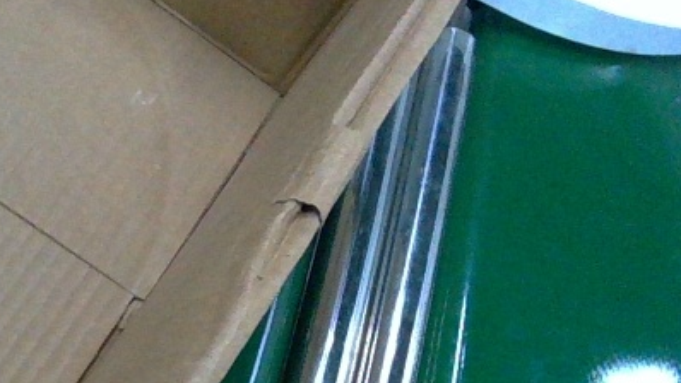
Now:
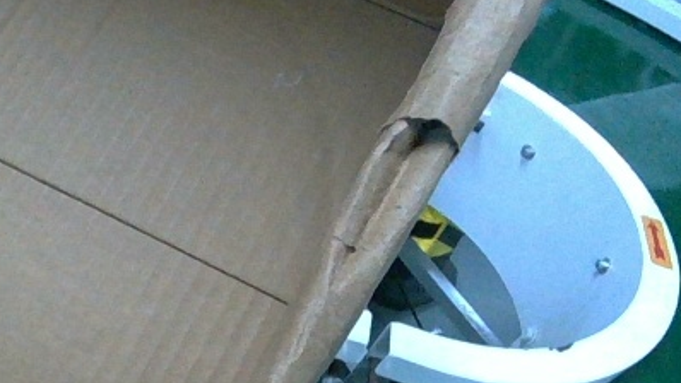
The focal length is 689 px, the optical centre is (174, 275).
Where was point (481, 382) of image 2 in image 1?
[607, 13]
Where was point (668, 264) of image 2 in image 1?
out of view
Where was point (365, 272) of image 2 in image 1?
moved
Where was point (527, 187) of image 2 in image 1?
out of view
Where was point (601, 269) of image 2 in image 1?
out of view
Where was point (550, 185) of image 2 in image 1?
out of view
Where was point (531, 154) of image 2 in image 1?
out of view
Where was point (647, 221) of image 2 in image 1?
out of view
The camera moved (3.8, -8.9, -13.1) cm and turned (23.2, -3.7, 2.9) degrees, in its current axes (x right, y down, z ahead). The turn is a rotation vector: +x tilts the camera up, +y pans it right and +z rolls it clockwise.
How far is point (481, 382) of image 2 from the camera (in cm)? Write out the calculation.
Same point in image 1: (607, 13)
Lens distortion: small
Corrected for the turn = (607, 13) rotated by (-23.2, 3.7, -2.9) degrees = (631, 278)
Parallax in x = 631 - 481 = 150 px
Pixels from centre = 631 - 174 = 457 px
Depth = (focal length * move right - pixels from centre * move ahead) / parallax = (689 * 3.8 - 457 * (-13.1)) / 150 = (2618.2 - (-5986.7)) / 150 = 8604.9 / 150 = 57.4 cm
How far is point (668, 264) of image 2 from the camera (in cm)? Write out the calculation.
Same point in image 1: out of view, so can't triangulate
Depth ≈ 71.2 cm
